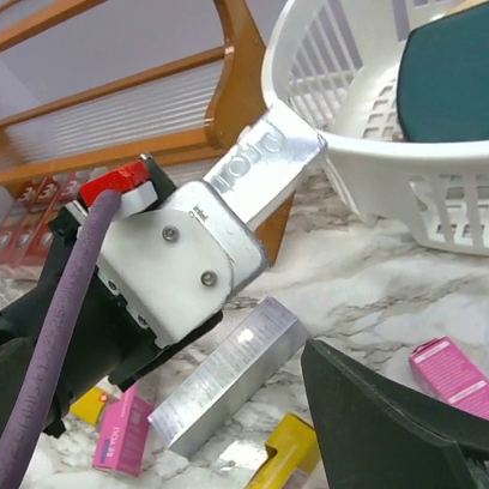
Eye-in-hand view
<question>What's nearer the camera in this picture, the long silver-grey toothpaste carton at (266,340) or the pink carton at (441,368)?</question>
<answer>the pink carton</answer>
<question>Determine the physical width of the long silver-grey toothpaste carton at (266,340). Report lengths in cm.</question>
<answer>~5.4 cm</answer>
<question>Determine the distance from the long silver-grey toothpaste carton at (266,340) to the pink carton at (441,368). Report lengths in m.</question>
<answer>~0.144 m</answer>
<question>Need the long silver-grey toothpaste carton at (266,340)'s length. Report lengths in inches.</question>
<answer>~6.5 in</answer>
